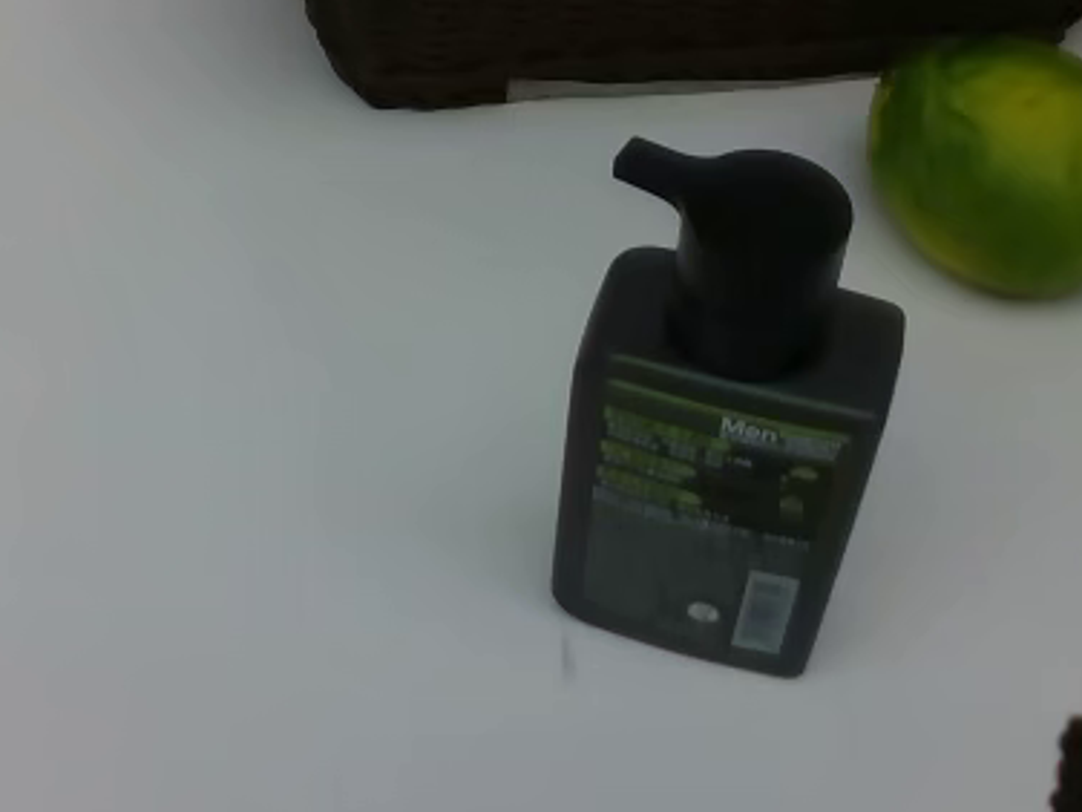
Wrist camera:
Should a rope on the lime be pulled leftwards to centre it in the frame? yes
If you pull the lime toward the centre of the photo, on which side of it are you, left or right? left
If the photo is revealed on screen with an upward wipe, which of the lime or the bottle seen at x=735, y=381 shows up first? the bottle
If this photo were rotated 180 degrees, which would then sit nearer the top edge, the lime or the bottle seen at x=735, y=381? the bottle
